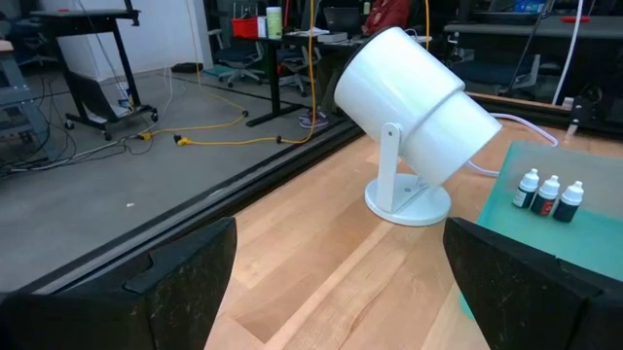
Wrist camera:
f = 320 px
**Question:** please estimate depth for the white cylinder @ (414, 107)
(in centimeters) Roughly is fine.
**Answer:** I'd say 30cm.

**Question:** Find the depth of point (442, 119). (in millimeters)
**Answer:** About 296mm from the camera.

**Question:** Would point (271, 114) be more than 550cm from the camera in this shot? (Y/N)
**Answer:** N

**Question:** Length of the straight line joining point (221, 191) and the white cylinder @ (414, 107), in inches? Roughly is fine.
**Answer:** Roughly 10in.

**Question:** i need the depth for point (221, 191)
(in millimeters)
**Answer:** Point (221, 191) sits about 404mm away.

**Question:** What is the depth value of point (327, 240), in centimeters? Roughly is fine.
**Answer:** The depth is 35cm.

